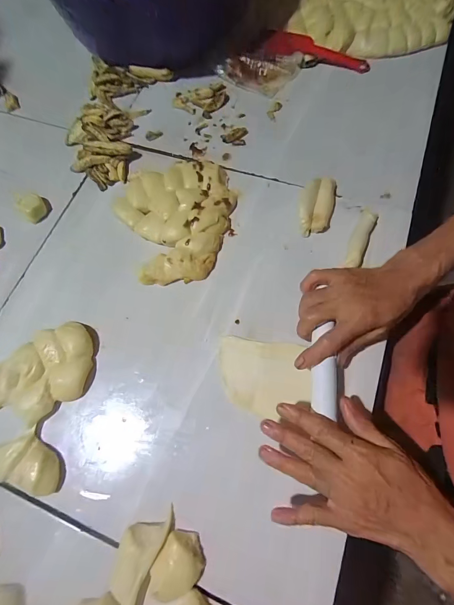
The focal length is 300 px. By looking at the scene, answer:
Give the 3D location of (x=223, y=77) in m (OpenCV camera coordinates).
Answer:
(-0.006, -0.403, 0.528)

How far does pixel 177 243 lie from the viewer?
1.314 ft

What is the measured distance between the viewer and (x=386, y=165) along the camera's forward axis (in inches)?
21.91

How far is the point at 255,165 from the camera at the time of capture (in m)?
0.545

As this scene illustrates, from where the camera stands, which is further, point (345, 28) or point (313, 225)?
point (345, 28)

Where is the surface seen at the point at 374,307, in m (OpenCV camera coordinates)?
(0.152, 0.005, 0.304)

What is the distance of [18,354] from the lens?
37.0 cm

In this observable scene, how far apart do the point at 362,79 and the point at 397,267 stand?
407mm

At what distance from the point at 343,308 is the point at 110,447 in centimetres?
30.8

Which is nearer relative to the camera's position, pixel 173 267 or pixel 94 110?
pixel 173 267

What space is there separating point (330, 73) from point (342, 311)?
47.3 cm

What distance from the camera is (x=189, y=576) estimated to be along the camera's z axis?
28.0 centimetres

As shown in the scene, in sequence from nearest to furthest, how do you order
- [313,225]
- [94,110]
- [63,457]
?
[63,457] < [313,225] < [94,110]

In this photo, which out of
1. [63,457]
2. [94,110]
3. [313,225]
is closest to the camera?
[63,457]

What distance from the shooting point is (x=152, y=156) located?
0.493 metres

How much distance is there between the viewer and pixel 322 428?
0.914ft

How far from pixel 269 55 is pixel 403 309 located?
51.0 cm

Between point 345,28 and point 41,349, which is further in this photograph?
point 345,28

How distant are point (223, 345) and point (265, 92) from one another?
0.463m

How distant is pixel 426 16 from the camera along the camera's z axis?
543 mm

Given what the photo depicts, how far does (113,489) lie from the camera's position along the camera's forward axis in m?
0.330

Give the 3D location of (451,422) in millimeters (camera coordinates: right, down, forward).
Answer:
(213, 114, 281)

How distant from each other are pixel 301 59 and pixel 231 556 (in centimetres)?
75.5
